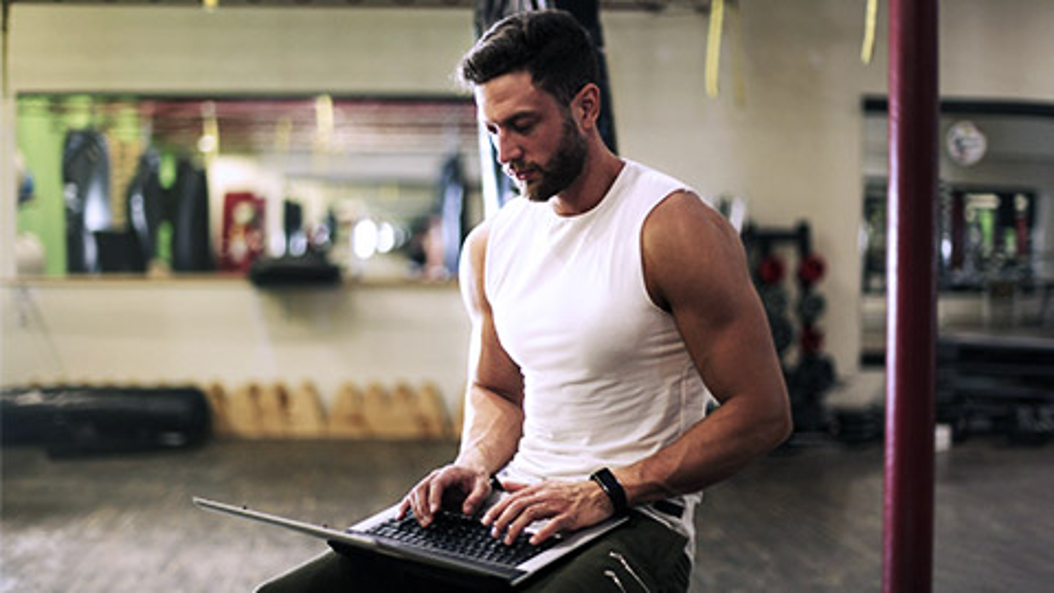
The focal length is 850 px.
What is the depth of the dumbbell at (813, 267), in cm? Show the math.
Endpoints: (812, 252), (812, 285)
Real span ≈ 20.6 cm
Span in the image = 285 − 252 = 33 px
Depth = focal length × real span / span in the image = 850 × 20.6 / 33 = 530.6 cm
